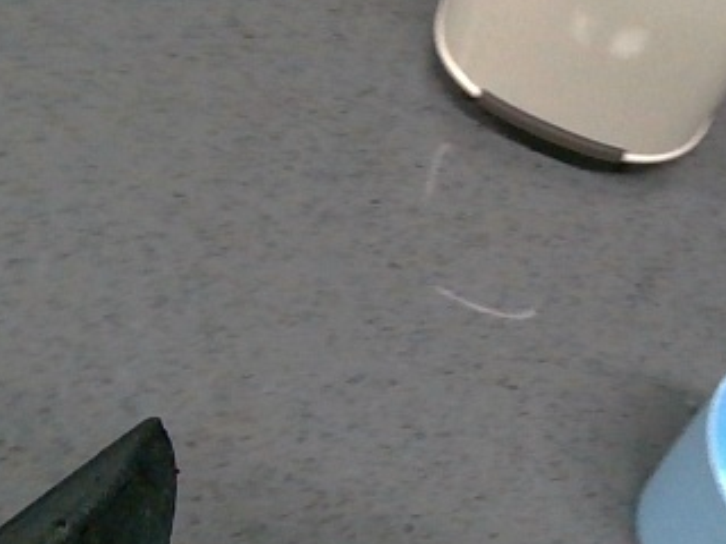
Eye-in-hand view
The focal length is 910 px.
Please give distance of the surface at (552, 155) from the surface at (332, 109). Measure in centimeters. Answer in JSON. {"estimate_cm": 10.1}
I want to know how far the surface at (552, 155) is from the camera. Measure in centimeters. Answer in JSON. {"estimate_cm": 40.9}
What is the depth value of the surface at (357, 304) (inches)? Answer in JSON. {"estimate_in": 13.9}
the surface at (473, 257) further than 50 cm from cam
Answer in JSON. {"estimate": false}
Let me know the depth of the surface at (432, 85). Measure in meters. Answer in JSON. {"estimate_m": 0.423}
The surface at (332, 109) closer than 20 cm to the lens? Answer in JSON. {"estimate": false}
